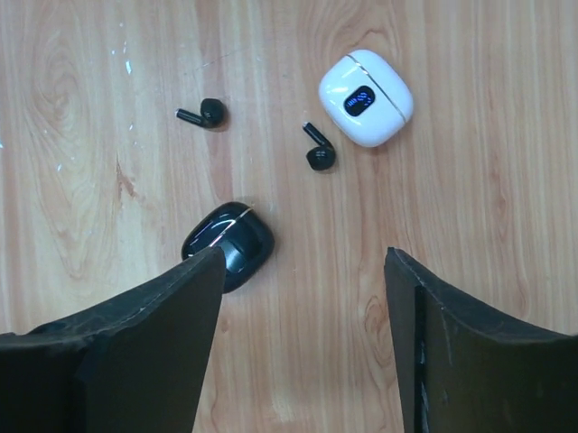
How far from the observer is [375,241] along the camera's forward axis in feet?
0.80

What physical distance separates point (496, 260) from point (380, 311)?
81 mm

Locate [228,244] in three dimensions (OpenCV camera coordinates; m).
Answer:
(-0.034, 0.016, 0.227)

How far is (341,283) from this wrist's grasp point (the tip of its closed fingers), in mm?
105

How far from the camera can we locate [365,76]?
0.22 metres

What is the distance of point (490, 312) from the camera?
82 millimetres

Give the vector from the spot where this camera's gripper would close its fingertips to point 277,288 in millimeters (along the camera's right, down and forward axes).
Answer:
(-11, 29, 102)

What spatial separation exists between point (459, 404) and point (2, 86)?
0.31 meters

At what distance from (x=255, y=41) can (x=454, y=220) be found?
0.557ft

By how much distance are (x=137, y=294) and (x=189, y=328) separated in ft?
0.07

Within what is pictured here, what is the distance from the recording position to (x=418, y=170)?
23.9 centimetres

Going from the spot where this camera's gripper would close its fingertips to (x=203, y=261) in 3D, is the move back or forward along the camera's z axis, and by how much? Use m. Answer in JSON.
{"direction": "back", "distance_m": 0.018}

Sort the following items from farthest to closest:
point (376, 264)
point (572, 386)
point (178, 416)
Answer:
point (376, 264) → point (178, 416) → point (572, 386)

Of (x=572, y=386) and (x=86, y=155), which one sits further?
(x=86, y=155)

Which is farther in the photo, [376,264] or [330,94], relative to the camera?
[376,264]

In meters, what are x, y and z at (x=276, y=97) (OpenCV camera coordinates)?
(-0.007, -0.075, 0.245)

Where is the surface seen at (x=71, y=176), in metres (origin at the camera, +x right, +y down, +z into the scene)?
(-0.140, -0.026, 0.260)

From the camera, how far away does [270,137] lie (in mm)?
247

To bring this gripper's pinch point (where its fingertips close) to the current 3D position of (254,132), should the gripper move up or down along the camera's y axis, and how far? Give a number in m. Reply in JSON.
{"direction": "up", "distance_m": 0.071}

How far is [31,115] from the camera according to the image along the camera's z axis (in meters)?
0.26

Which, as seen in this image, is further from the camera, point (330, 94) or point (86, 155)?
point (86, 155)

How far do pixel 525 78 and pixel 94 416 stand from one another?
10.69 inches

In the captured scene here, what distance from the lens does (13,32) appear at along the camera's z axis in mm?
259

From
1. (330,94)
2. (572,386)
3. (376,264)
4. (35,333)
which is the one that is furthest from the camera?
(376,264)

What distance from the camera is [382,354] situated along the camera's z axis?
247 millimetres

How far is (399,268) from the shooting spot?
118 mm

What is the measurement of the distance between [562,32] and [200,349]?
27.3cm
